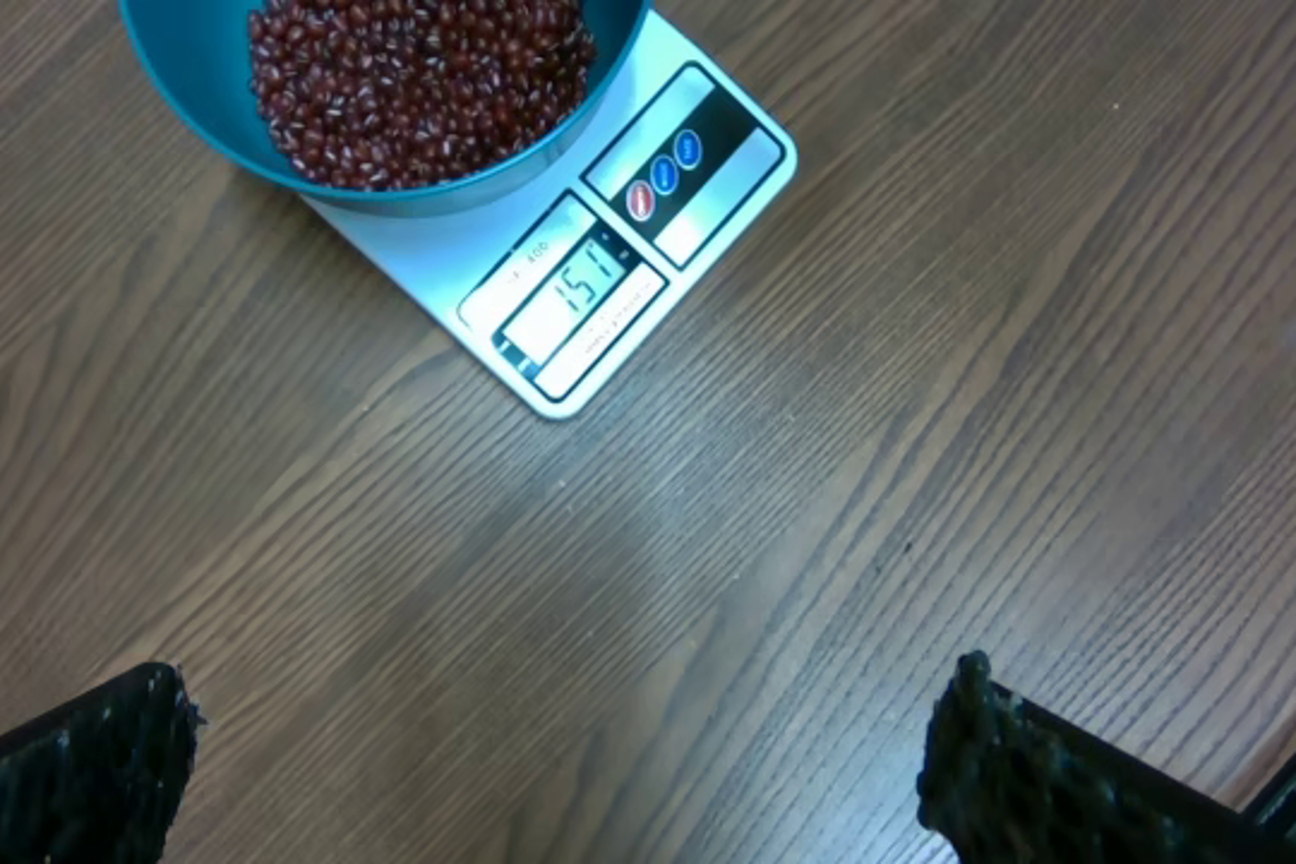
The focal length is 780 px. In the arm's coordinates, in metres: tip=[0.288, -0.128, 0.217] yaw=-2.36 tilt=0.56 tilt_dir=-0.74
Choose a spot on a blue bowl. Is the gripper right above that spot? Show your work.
Blue bowl: pixel (214, 56)
Going straight down, the gripper lands at: (584, 574)
Offset right in the image ~ -0.132 m
Offset up in the image ~ 0.181 m
Image right, in the arm's axes = (cos(yaw), sin(yaw)) = (cos(-2.36), sin(-2.36)) = (-0.710, -0.704)
Image up, in the arm's axes = (-sin(yaw), cos(yaw)) = (0.704, -0.710)
Move = offset right * image right + offset up * image up = -0.132 * (-0.710, -0.704) + 0.181 * (0.704, -0.710) = (0.221, -0.036) m
Goal = tip + move = (0.288, -0.128) + (0.221, -0.036) = (0.509, -0.164) m
Distance to move = sqrt(0.221**2 + (-0.036)**2) = 0.224 m
Lined up (within 0.02 m)? 0.224 >= 0.02, so no
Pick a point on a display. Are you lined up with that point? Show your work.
Display: pixel (586, 277)
Going straight down, the gripper lands at: (584, 574)
Offset right in the image ~ 0.000 m
Offset up in the image ~ 0.119 m
Image right, in the arm's axes = (cos(yaw), sin(yaw)) = (cos(-2.36), sin(-2.36)) = (-0.710, -0.704)
Image up, in the arm's axes = (-sin(yaw), cos(yaw)) = (0.704, -0.710)
Move = offset right * image right + offset up * image up = 0.000 * (-0.710, -0.704) + 0.119 * (0.704, -0.710) = (0.084, -0.084) m
Goal = tip + move = (0.288, -0.128) + (0.084, -0.084) = (0.372, -0.212) m
Distance to move = sqrt(0.084**2 + (-0.084)**2) = 0.119 m
Lined up (within 0.02 m)? 0.119 >= 0.02, so no
